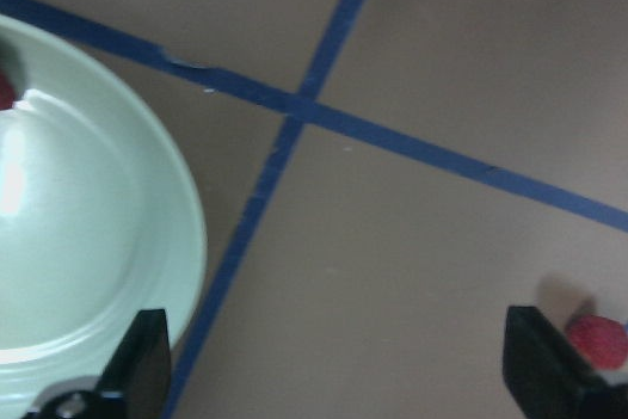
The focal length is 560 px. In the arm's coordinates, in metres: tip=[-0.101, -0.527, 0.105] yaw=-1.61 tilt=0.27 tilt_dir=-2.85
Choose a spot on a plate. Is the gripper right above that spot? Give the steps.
Plate: at (59, 204)
Where the gripper would land: (303, 164)
Offset right in the image ≈ -0.110 m
Offset up in the image ≈ -0.010 m
Image right, in the arm's axes = (cos(yaw), sin(yaw)) = (cos(-1.61), sin(-1.61)) = (-0.039, -0.999)
Image up, in the arm's axes = (-sin(yaw), cos(yaw)) = (0.999, -0.039)
Move = offset right × image right + offset up × image up = -0.110 × (-0.039, -0.999) + (-0.010) × (0.999, -0.039) = (-0.006, 0.110) m
New position = tip + move = (-0.101, -0.527) + (-0.006, 0.110) = (-0.107, -0.417) m
Length of the move = √((-0.006)² + 0.110²) = 0.110 m
Lined up (within 0.02 m)? 0.110 ≥ 0.02, so no
